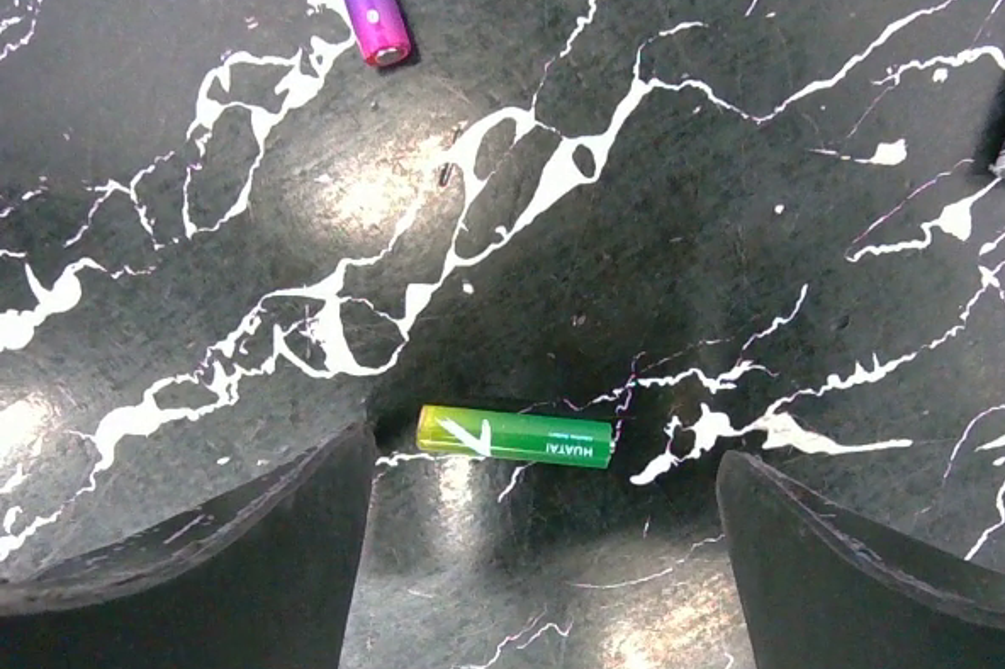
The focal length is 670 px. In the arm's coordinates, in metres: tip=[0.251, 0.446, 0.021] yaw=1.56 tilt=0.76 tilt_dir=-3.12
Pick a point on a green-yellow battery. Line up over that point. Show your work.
Green-yellow battery: at (515, 437)
Spot straight below the gripper: (543, 465)
Offset right in the picture ~ -0.005 m
Offset up in the picture ~ 0.009 m
Picture right, in the arm's axes = (cos(yaw), sin(yaw)) = (cos(1.56), sin(1.56)) = (0.011, 1.000)
Picture up, in the arm's axes = (-sin(yaw), cos(yaw)) = (-1.000, 0.011)
Move = offset right * picture right + offset up * picture up = -0.005 * (0.011, 1.000) + 0.009 * (-1.000, 0.011) = (-0.009, -0.005) m
Target = tip + move = (0.251, 0.446) + (-0.009, -0.005) = (0.242, 0.441) m
Length of the move = sqrt((-0.009)**2 + (-0.005)**2) = 0.010 m
Lined up already (within 0.02 m)? 0.010 < 0.02, so yes
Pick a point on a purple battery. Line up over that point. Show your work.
Purple battery: at (374, 9)
Spot straight below the gripper: (543, 465)
Offset right in the picture ~ -0.032 m
Offset up in the picture ~ 0.097 m
Picture right, in the arm's axes = (cos(yaw), sin(yaw)) = (cos(1.56), sin(1.56)) = (0.011, 1.000)
Picture up, in the arm's axes = (-sin(yaw), cos(yaw)) = (-1.000, 0.011)
Move = offset right * picture right + offset up * picture up = -0.032 * (0.011, 1.000) + 0.097 * (-1.000, 0.011) = (-0.097, -0.031) m
Target = tip + move = (0.251, 0.446) + (-0.097, -0.031) = (0.154, 0.415) m
Length of the move = sqrt((-0.097)**2 + (-0.031)**2) = 0.102 m
Lined up already (within 0.02 m)? 0.102 >= 0.02, so no
